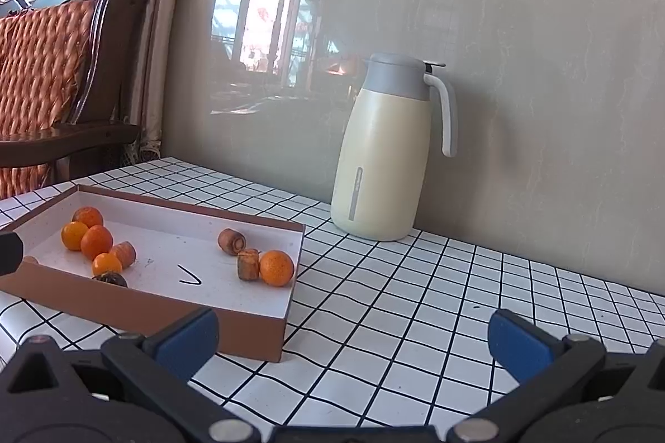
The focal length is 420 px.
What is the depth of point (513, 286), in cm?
54.4
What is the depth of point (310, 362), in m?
0.34
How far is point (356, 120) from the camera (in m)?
0.60
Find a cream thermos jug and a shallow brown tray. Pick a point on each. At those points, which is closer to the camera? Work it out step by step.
Cream thermos jug: pixel (390, 150), depth ≈ 57.8 cm
Shallow brown tray: pixel (142, 315), depth ≈ 31.2 cm
Compare the depths: 31.2 < 57.8
Answer: shallow brown tray
